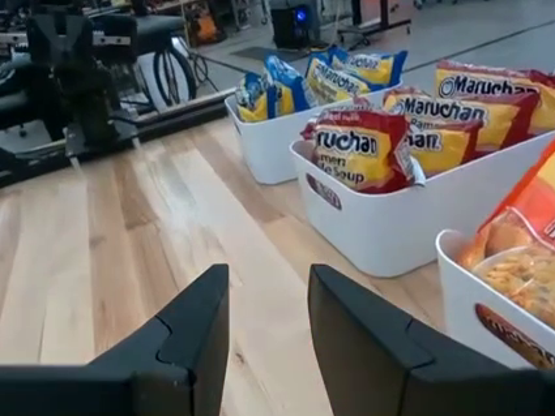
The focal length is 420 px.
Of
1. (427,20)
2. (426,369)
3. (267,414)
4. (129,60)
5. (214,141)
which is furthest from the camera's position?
(427,20)

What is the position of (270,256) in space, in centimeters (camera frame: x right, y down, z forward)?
(-0.7, 4.4, 38.8)

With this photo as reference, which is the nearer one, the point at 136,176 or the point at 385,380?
the point at 385,380

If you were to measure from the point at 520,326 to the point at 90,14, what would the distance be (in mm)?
559

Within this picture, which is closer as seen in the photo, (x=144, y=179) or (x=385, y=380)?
(x=385, y=380)

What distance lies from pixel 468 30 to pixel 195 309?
4.536 m

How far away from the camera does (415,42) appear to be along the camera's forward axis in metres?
3.922

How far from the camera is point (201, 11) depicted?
4.837 metres

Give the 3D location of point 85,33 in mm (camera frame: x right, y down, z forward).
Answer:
(-239, -218, 497)

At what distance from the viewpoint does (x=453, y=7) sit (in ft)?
15.565

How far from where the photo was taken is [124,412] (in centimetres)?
3.3

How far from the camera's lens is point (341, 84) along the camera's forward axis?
0.523 metres

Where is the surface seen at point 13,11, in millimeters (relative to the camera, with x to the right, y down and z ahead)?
(-321, -240, 474)

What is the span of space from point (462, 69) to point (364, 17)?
4626 mm

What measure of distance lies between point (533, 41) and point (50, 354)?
13.312 feet

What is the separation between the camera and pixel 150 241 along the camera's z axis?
43.9 cm

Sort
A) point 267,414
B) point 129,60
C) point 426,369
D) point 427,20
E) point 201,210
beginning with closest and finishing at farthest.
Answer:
point 426,369, point 267,414, point 201,210, point 129,60, point 427,20

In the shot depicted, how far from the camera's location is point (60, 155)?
2.222 ft

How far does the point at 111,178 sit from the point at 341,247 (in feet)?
1.278

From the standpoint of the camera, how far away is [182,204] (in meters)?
0.503

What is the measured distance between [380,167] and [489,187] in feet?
0.303

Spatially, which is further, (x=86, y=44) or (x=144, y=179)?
(x=144, y=179)

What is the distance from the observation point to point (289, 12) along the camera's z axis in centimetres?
424.5
